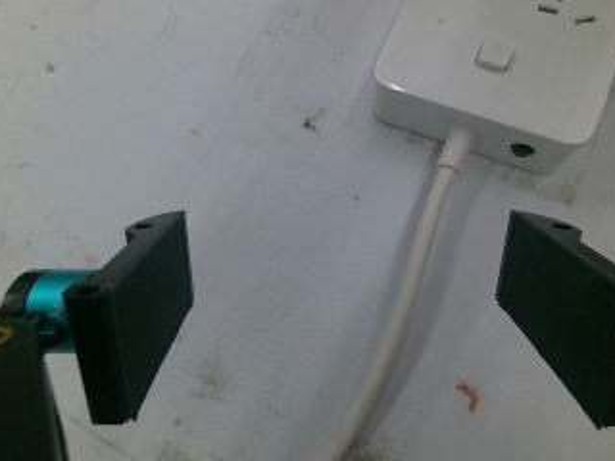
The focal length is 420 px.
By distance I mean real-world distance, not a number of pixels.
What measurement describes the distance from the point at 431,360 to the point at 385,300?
29 mm

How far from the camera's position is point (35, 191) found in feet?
0.693

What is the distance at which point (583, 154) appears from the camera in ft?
0.582

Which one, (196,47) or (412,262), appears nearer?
(412,262)

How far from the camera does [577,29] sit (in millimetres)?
161

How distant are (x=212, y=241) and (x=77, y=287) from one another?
0.392 ft

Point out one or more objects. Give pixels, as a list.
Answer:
- smooth round white cable (410,289)

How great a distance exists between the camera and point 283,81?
20.7 cm

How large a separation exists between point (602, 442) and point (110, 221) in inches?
8.80

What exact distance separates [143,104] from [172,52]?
33mm

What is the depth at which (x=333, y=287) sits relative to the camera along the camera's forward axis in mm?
177

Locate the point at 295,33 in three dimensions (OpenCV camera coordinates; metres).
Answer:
(-0.006, -0.102, 0.214)

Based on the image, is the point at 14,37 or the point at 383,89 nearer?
the point at 383,89

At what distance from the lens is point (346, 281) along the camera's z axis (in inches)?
6.98

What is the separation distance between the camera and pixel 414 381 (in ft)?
0.536

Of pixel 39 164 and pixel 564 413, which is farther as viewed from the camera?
pixel 39 164

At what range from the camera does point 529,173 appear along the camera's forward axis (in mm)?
179

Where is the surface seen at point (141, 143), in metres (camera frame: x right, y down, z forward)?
(-0.084, -0.044, 0.210)
